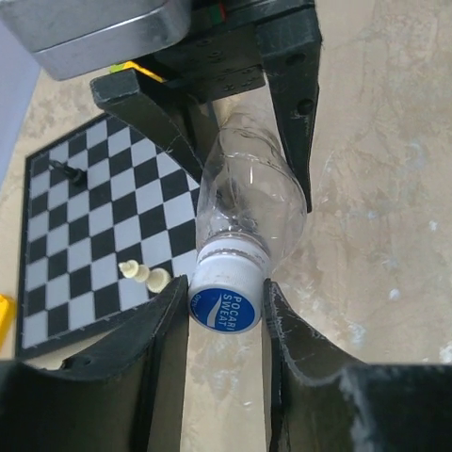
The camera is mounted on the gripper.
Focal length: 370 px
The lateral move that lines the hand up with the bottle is 1.1 cm to the right.
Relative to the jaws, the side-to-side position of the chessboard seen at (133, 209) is 12.4 cm to the left.
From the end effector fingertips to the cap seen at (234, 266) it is 1.4 cm.
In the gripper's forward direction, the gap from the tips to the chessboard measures 22.9 cm.
